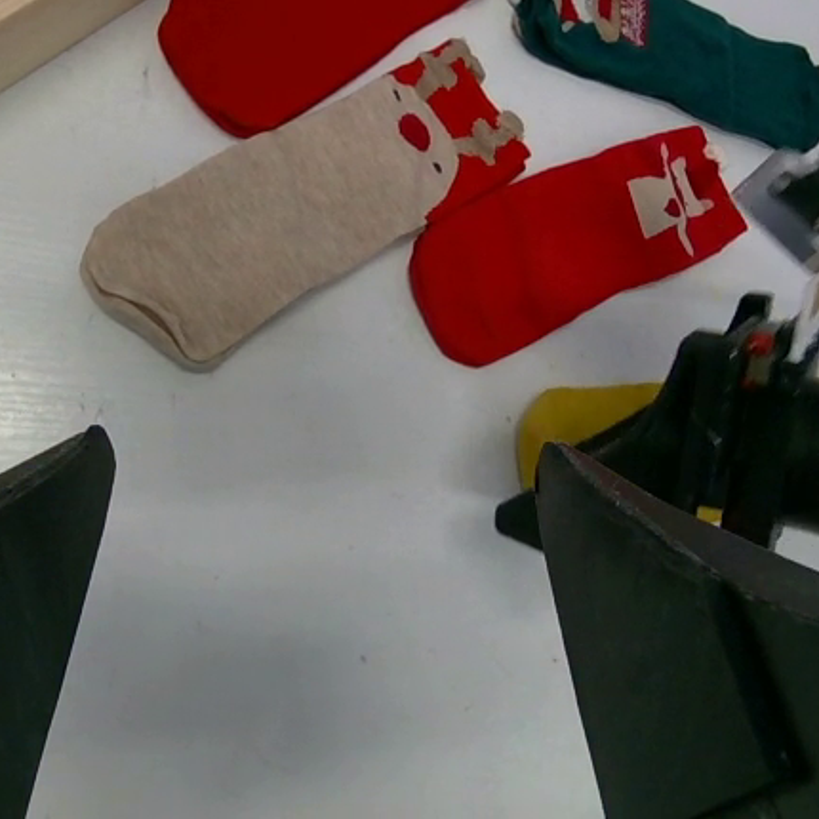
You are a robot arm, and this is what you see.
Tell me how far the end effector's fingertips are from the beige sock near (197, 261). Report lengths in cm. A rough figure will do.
20 cm
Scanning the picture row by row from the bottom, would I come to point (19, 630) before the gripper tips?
yes
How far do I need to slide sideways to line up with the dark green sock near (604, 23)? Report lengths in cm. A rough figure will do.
right: 16 cm
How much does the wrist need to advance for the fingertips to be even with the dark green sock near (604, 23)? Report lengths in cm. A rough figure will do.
38 cm
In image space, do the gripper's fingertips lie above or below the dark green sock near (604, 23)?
below
